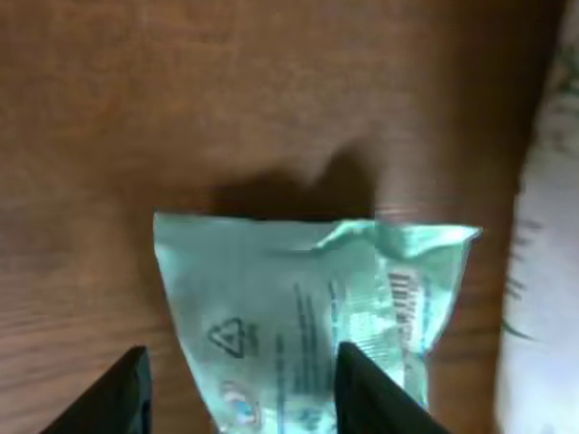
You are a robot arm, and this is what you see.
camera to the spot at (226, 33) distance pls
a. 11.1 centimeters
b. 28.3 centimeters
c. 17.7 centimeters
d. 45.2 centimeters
a

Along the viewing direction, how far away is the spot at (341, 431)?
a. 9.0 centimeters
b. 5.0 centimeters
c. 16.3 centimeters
a

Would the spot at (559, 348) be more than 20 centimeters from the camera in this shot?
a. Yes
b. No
b

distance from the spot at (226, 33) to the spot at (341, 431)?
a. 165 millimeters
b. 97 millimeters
b

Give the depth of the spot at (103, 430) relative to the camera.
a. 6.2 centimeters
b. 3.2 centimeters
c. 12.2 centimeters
a

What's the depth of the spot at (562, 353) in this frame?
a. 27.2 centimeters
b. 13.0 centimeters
b

